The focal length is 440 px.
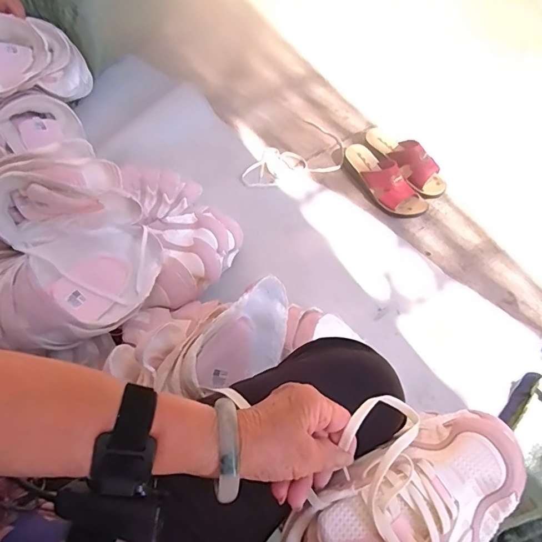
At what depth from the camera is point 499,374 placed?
82.0 cm

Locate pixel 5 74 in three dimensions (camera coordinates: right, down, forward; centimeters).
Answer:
(-57.4, -42.4, 94.4)

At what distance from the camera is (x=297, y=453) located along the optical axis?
293mm

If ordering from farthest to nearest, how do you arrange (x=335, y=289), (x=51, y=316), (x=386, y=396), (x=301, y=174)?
(x=301, y=174)
(x=335, y=289)
(x=51, y=316)
(x=386, y=396)

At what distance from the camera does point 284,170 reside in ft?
3.320

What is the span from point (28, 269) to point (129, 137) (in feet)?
1.657

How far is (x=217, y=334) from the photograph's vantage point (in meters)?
0.605

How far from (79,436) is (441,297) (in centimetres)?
77.4

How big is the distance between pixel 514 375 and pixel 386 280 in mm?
290

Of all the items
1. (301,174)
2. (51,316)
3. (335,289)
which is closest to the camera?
(51,316)

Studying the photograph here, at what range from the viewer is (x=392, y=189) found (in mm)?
940

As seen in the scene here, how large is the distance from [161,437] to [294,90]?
3.460 feet

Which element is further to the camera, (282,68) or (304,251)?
(282,68)

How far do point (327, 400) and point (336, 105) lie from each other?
3.132 feet

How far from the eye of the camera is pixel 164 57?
3.683 ft

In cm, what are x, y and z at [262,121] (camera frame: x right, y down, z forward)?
(-2.1, -37.2, 108.5)

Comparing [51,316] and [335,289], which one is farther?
[335,289]

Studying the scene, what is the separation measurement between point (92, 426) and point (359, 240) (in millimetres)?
744

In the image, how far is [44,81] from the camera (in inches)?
38.18

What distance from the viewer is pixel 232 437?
284mm

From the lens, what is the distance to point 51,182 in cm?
65.7

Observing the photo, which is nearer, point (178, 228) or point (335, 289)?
point (178, 228)

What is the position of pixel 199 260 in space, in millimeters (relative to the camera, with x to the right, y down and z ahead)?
(-127, -18, 772)
